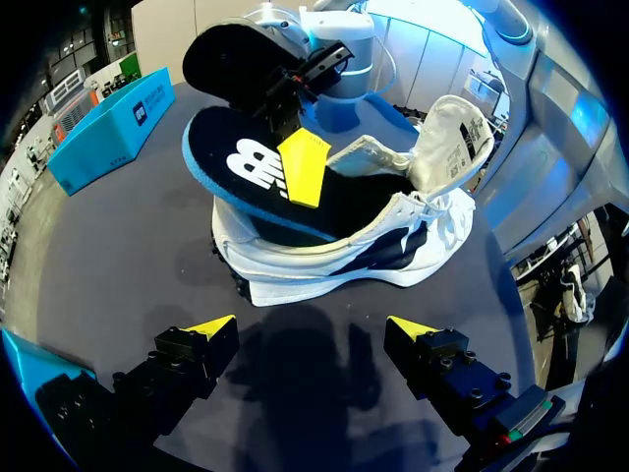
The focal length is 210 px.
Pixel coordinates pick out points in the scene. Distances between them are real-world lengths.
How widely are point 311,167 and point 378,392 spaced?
0.200 meters

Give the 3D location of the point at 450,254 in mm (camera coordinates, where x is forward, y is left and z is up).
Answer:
(187, -147, -14)

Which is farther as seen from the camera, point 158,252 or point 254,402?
point 158,252

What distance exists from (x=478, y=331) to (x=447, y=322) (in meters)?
0.058

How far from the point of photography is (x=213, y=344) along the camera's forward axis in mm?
73

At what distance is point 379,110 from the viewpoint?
1.395 feet

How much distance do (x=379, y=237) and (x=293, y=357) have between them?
129 millimetres

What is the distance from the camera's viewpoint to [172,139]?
1.080ft

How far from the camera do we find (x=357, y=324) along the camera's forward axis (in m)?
0.187

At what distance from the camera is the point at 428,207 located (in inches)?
5.15

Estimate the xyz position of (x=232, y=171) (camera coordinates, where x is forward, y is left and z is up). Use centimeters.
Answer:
(8.0, 3.4, 3.0)

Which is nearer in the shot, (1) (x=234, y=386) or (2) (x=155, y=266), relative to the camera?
(1) (x=234, y=386)

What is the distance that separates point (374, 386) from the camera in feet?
0.509

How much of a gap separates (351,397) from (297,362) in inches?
2.46

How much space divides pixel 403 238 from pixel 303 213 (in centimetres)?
8.9

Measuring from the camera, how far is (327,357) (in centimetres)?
16.9

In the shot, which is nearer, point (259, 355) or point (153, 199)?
point (259, 355)

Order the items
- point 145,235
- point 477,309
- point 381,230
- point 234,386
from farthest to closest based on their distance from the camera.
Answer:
point 145,235
point 477,309
point 234,386
point 381,230

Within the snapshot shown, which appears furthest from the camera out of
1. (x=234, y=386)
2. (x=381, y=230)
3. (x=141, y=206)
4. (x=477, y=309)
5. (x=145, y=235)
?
(x=141, y=206)

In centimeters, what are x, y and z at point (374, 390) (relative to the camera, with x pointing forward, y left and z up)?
(15.3, -5.9, -14.2)

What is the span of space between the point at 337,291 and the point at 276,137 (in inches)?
5.96

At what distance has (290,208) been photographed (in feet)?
0.327

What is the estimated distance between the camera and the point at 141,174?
0.275m
